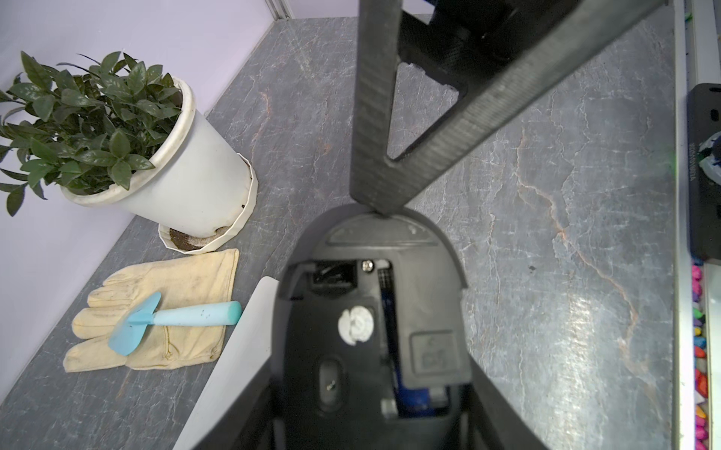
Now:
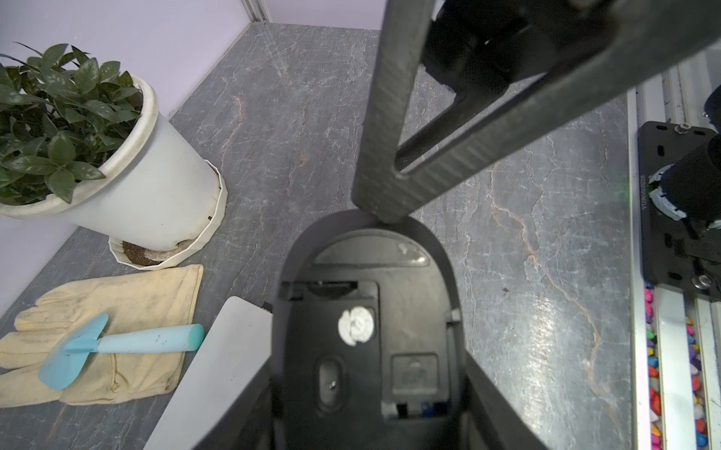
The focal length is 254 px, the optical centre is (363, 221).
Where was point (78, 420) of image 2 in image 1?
[141, 383]
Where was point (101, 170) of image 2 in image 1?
[151, 161]
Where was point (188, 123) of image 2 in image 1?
[221, 120]
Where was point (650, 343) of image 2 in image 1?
[697, 322]
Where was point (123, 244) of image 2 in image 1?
[170, 232]
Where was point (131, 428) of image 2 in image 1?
[183, 390]
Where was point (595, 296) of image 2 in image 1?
[632, 273]
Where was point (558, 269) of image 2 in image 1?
[590, 245]
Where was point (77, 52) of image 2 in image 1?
[128, 59]
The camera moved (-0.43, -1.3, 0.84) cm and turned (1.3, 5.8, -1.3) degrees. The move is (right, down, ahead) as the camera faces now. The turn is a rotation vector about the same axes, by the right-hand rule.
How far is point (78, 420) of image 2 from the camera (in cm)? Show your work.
Same point in image 1: (141, 383)
Lens distortion: small, but non-square pixels can throw off triangulation
Depth by eye: about 27.0 cm
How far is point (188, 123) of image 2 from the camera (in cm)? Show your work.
Same point in image 1: (221, 120)
Lens distortion: small
Corrected for the turn = (221, 120) rotated by (-1.3, -5.8, 1.3) degrees = (189, 117)
Parallax in y = 117 - 123 = -6 px, too small to triangulate
Depth by eye: about 45.7 cm
